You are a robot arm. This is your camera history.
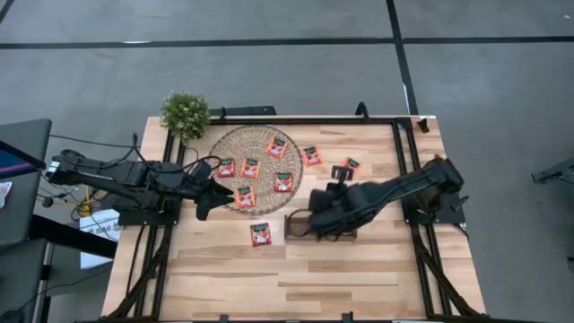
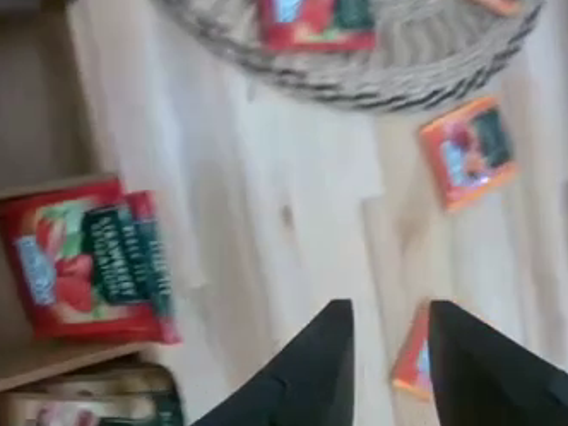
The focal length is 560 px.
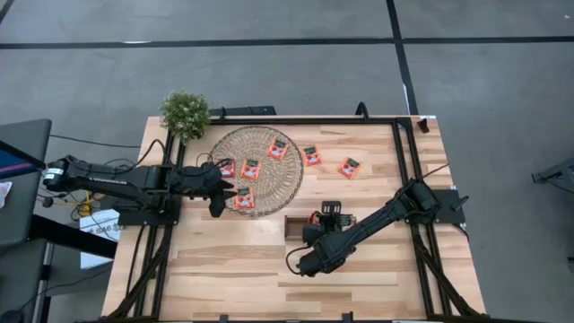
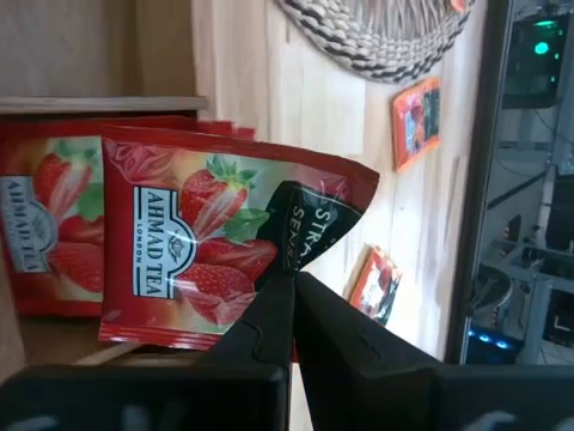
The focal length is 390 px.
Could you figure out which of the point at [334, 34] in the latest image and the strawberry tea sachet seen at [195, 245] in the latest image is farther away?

The point at [334, 34] in the latest image

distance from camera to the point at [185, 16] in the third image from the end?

Around 0.31 m

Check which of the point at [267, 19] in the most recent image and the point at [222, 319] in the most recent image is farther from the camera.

The point at [267, 19] in the most recent image

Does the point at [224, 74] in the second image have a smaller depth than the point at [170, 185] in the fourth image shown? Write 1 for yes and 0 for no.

0

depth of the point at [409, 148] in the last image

Around 0.34 m

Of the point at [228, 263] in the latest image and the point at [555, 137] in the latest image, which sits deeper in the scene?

The point at [555, 137] in the latest image

